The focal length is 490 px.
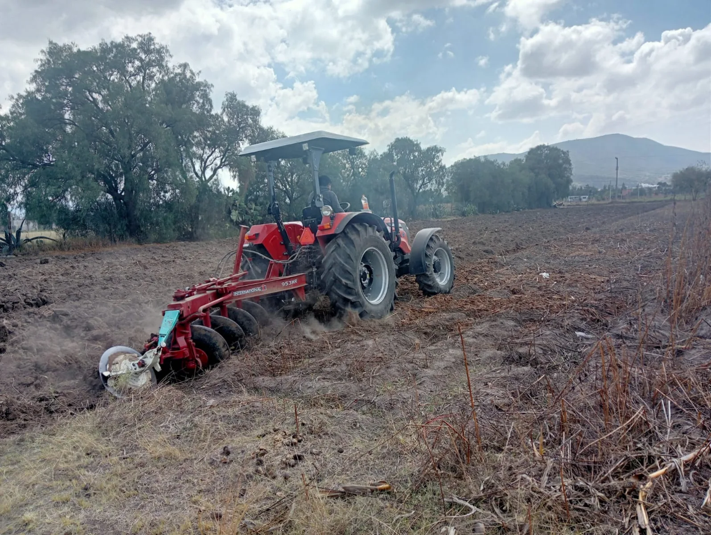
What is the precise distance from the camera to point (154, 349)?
396 cm

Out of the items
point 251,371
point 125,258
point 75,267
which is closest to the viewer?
point 251,371

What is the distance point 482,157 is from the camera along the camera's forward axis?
157ft

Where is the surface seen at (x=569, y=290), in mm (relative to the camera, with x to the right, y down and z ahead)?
(2936, 320, 6707)

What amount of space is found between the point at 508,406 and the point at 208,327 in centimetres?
263

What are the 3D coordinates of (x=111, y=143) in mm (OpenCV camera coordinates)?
(-9684, -4930, 19453)

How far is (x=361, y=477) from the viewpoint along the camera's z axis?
8.09 ft

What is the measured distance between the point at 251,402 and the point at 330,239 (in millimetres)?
2683

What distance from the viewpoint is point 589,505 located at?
201 centimetres

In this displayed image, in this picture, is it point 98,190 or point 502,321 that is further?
point 98,190

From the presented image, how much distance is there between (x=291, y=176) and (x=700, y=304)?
8.61 meters

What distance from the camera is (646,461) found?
2.17 m

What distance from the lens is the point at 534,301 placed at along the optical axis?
20.0 feet

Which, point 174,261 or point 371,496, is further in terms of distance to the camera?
point 174,261

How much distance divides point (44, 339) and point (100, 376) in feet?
6.52

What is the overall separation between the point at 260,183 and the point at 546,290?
2119cm

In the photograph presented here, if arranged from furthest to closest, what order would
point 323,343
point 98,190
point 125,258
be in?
point 98,190
point 125,258
point 323,343

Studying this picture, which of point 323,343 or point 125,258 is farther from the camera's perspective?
point 125,258

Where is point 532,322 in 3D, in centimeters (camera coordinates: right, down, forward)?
(185, 57, 511)

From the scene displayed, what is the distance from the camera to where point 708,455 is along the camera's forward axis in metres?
2.15

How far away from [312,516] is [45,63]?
2274 centimetres

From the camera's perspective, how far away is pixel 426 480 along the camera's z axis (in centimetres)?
234

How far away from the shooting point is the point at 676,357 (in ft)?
11.6
